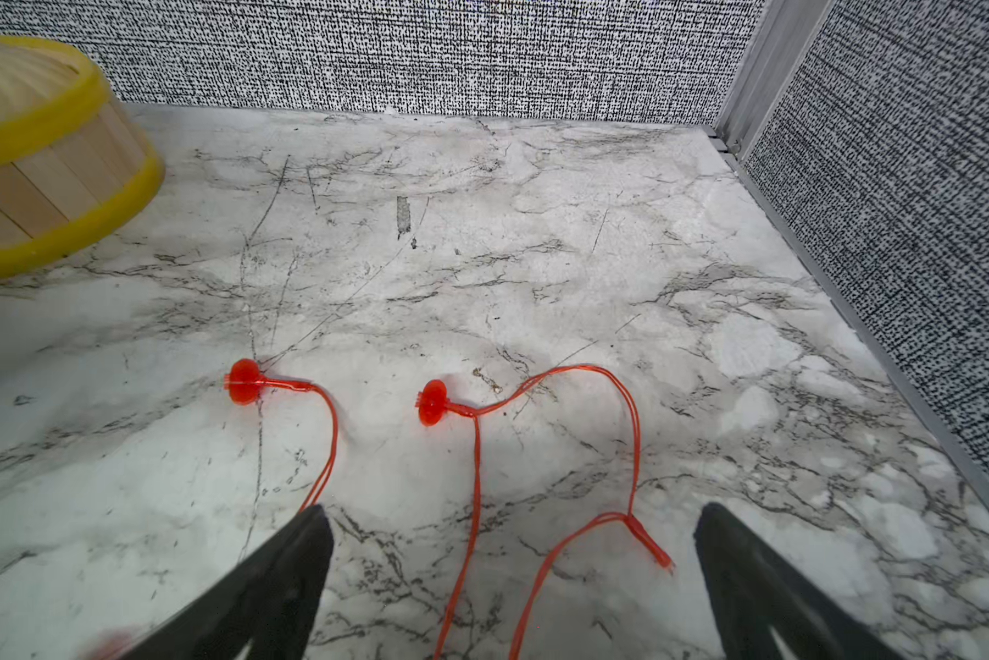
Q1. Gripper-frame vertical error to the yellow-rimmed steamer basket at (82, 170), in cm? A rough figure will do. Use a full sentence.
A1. The up/down move of the end effector in its own frame that lines it up with the yellow-rimmed steamer basket at (82, 170) is 6 cm up.

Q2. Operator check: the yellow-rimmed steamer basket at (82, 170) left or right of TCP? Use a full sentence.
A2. In the photo, the yellow-rimmed steamer basket at (82, 170) is found to the left of the gripper.

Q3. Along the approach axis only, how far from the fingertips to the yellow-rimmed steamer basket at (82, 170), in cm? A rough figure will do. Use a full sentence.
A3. In the gripper's forward direction, the gap from the tips to the yellow-rimmed steamer basket at (82, 170) measures 17 cm.

